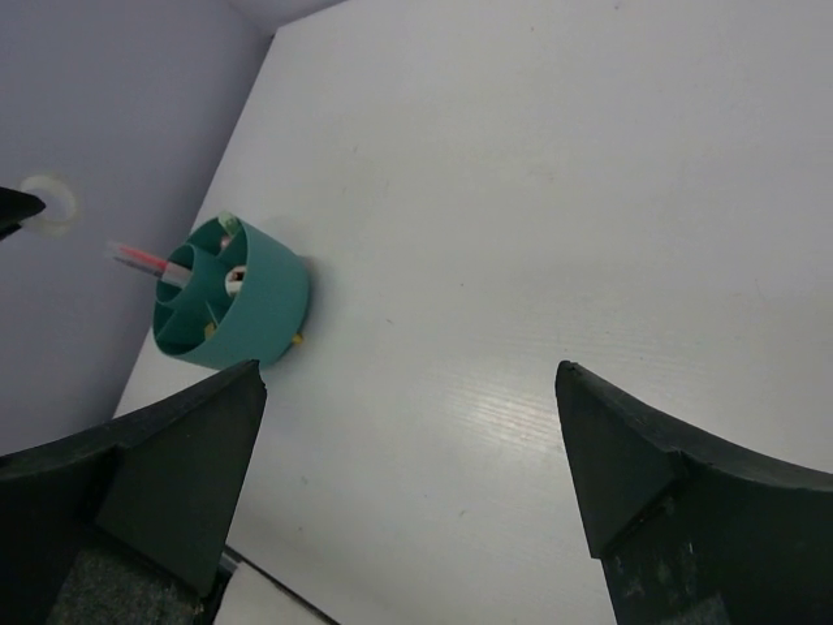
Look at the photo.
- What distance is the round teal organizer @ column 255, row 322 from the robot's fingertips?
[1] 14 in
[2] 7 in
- 1
